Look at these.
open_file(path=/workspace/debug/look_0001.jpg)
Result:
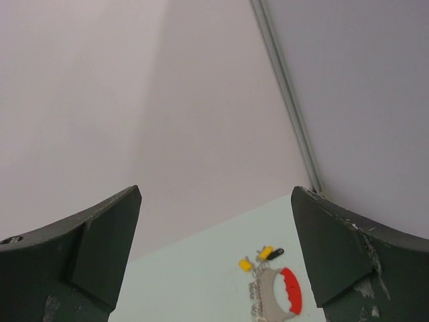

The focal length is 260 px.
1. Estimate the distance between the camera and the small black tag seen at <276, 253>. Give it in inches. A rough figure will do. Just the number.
25
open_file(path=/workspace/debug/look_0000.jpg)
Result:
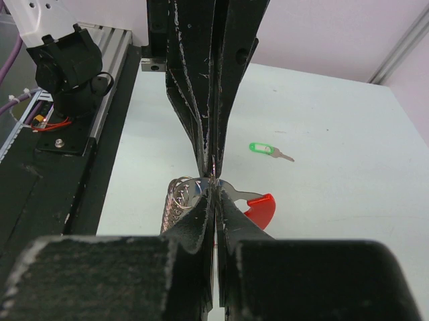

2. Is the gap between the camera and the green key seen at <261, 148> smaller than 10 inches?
No
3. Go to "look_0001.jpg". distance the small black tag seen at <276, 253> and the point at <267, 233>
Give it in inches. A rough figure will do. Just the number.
3
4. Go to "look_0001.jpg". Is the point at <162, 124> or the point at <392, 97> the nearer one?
point at <392, 97>
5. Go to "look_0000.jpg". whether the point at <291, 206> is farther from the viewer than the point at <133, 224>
Yes
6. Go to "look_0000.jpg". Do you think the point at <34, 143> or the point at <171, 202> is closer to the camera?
point at <171, 202>
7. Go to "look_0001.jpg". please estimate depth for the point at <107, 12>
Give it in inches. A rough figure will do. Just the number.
25
